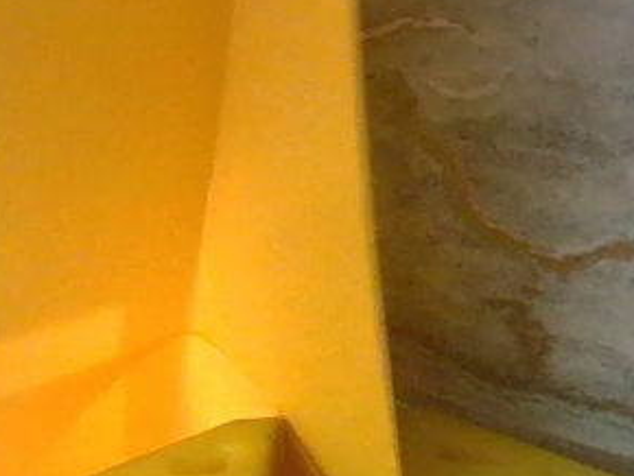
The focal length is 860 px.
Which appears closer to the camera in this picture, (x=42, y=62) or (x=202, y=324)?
(x=42, y=62)

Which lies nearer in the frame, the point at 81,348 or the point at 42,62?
the point at 42,62

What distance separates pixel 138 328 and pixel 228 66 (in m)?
0.04

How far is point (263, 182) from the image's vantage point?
85mm

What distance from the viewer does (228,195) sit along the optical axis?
9.2 centimetres

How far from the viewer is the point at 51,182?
91mm

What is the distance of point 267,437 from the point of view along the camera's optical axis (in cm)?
8.7

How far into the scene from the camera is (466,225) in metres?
0.09

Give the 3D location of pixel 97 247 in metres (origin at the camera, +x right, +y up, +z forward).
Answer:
(-0.025, -0.001, 0.097)

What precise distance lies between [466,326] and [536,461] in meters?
0.02

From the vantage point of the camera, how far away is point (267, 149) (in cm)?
8.3

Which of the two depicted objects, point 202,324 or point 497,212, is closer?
point 497,212

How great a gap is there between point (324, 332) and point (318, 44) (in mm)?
26

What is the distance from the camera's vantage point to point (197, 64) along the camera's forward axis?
0.09 metres

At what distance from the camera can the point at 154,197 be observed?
95 millimetres

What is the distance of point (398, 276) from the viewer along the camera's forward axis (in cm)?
9.3

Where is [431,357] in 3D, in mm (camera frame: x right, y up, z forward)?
(12, -13, 95)

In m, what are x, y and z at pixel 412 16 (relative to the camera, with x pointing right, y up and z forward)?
(0.009, 0.021, 0.080)

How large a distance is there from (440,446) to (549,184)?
2.7 cm
